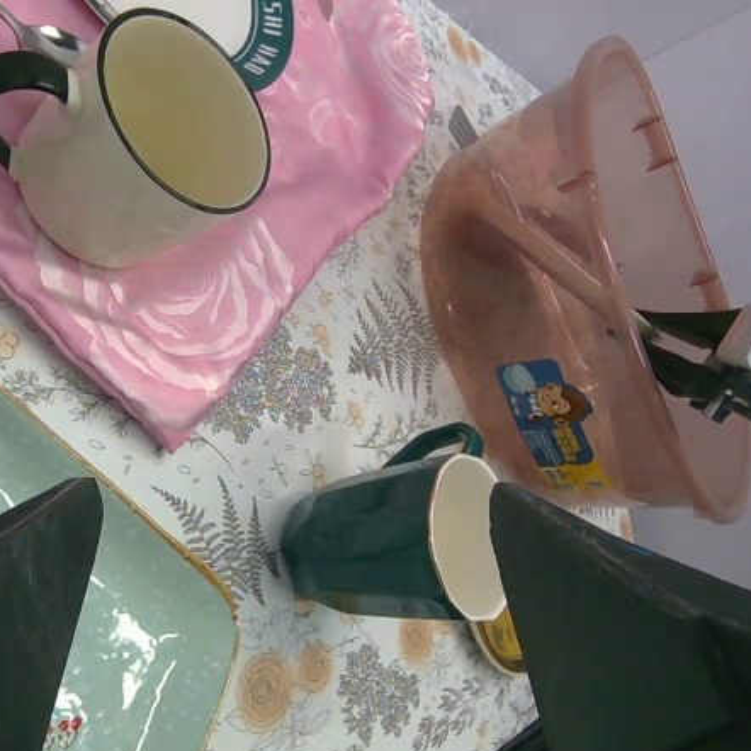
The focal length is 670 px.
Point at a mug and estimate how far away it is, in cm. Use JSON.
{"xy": [87, 174], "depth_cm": 27.0}
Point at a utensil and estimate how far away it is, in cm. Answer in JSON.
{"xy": [50, 41], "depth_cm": 32.5}
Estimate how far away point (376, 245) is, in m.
0.522
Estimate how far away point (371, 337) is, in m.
0.493
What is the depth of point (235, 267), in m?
0.379
